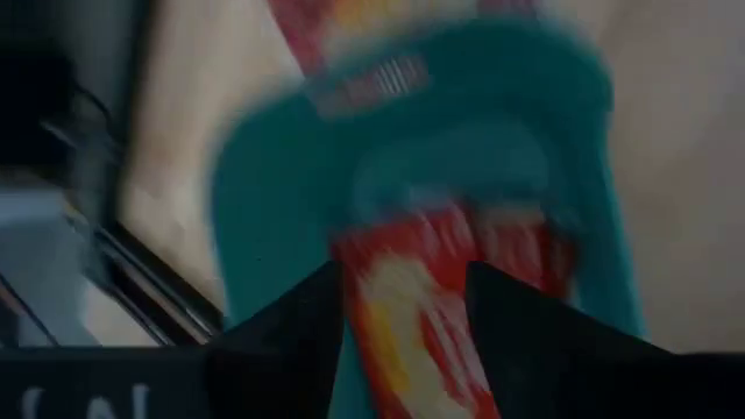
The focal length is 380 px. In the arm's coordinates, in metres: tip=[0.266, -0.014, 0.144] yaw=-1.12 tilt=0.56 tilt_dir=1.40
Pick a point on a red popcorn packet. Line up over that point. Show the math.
Red popcorn packet: pixel (404, 257)
Where the gripper would land: (483, 243)
Error right in the image ≈ -0.045 m
Error up in the image ≈ -0.011 m
Image right, in the arm's axes = (cos(yaw), sin(yaw)) = (cos(-1.12), sin(-1.12)) = (0.436, -0.900)
Image up, in the arm's axes = (-sin(yaw), cos(yaw)) = (0.900, 0.436)
Move = error right * image right + error up * image up = -0.045 * (0.436, -0.900) + (-0.011) * (0.900, 0.436) = (-0.030, 0.036) m
Target = tip + move = (0.266, -0.014) + (-0.030, 0.036) = (0.236, 0.022) m
Distance to move = sqrt((-0.030)^2 + 0.036^2) = 0.047 m
Lined up already (within 0.02 m)? 0.047 >= 0.02, so no
